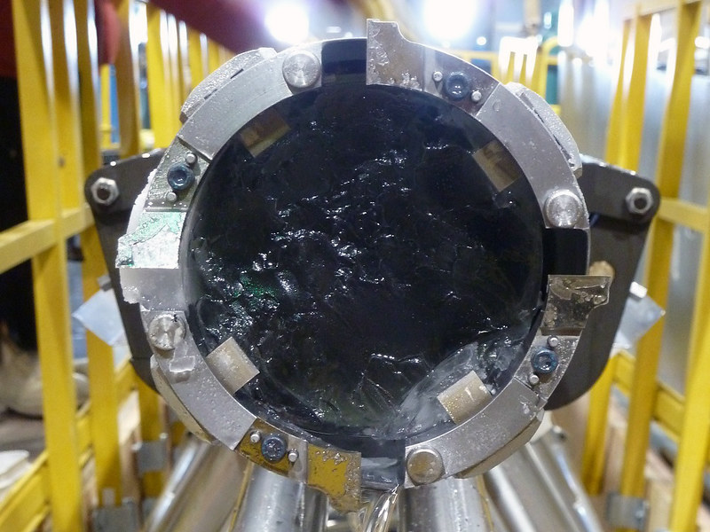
d(pixel <511, 271>, the ice filled tube at pixel <361, 262>): 2 inches
spatial distance the dark circular opening at pixel <365, 259> to pixel <207, 297>: 2 inches
lens-to-ice filled tube at pixel <361, 262> distance: 14 inches
the dark circular opening at pixel <365, 259> range from camera: 14 inches
lens-to-pixel <207, 297> distance: 14 inches
